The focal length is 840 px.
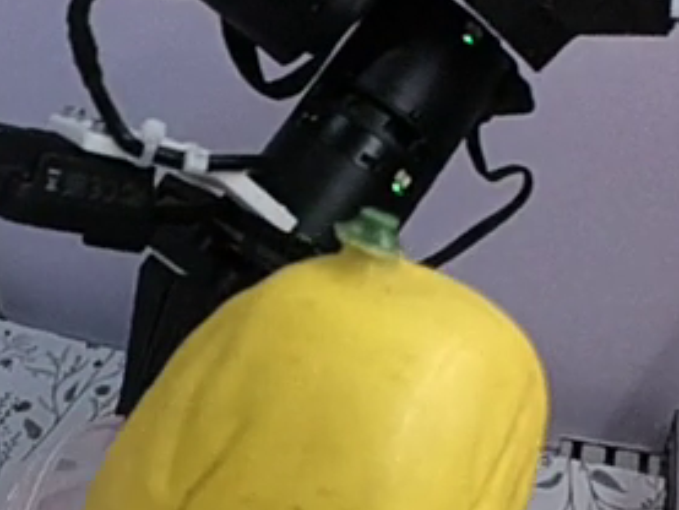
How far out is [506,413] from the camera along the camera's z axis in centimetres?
7.2

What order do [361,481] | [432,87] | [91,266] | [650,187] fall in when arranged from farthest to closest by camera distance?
[91,266] > [650,187] > [432,87] > [361,481]

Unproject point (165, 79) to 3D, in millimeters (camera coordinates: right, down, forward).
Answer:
(-146, -149, 687)

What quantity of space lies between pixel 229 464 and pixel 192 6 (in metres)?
0.63

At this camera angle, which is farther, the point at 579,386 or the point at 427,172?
the point at 579,386

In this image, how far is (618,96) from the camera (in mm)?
579

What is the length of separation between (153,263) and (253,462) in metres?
0.22

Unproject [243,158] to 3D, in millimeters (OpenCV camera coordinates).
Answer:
(-28, -29, 245)

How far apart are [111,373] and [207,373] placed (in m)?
0.70

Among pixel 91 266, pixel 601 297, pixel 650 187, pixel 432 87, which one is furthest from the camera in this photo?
pixel 91 266

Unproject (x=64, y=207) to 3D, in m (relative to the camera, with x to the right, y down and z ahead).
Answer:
(-0.074, -0.013, 0.218)

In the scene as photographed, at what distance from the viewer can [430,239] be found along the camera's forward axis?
0.68m

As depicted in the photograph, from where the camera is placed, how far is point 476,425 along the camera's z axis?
0.07 m

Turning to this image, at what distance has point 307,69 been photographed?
0.954 feet

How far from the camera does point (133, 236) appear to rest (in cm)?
23.5

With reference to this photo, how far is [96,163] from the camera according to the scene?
221mm

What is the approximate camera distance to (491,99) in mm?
298

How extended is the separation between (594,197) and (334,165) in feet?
1.31

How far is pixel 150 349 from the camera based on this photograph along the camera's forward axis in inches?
10.61

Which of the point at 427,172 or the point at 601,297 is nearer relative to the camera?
the point at 427,172

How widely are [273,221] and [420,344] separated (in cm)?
18.9

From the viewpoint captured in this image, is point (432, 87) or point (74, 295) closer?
point (432, 87)
